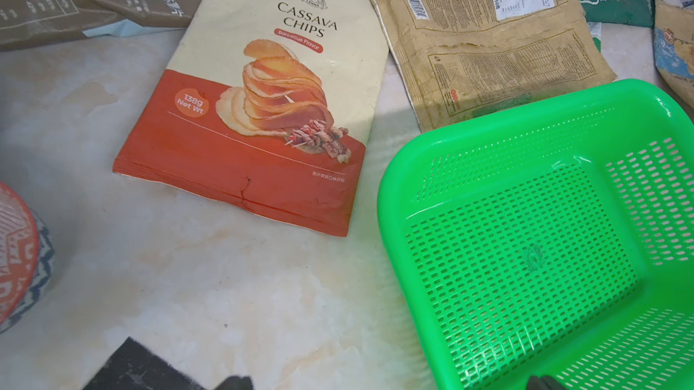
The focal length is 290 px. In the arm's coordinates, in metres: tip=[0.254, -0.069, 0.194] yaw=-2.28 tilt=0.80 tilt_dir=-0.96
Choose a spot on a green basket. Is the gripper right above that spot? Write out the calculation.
Green basket: at (576, 254)
Where the gripper would land: (330, 339)
Gap right in the image ≈ 0.284 m
Gap up in the image ≈ 0.083 m
Image right, in the arm's axes = (cos(yaw), sin(yaw)) = (cos(-2.28), sin(-2.28)) = (-0.651, -0.759)
Image up, in the arm's axes = (-sin(yaw), cos(yaw)) = (0.759, -0.651)
Move = gap right × image right + gap up × image up = 0.284 × (-0.651, -0.759) + 0.083 × (0.759, -0.651) = (-0.122, -0.270) m
Goal = tip + move = (0.254, -0.069) + (-0.122, -0.270) = (0.132, -0.339) m
Distance to move = √((-0.122)² + (-0.270)²) = 0.296 m
Lined up (within 0.02 m)? 0.296 ≥ 0.02, so no
